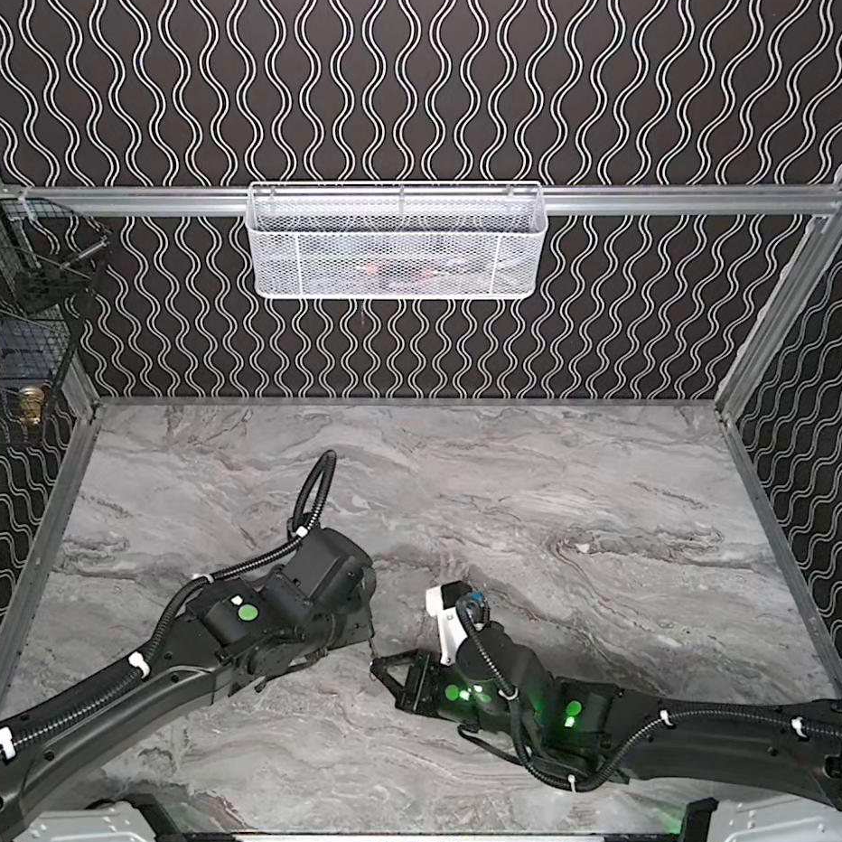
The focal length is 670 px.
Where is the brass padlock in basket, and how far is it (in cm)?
(30, 397), 82.1 cm
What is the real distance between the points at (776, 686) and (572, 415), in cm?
53.0
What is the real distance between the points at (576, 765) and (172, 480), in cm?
77.0
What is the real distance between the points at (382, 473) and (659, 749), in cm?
65.7
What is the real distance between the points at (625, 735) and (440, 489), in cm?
57.7
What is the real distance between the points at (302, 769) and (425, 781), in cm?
15.3
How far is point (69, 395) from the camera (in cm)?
121.6
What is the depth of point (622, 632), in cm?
94.7
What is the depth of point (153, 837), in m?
0.65
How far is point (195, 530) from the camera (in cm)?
105.8
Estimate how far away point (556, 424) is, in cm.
119.9
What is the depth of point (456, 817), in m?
0.80
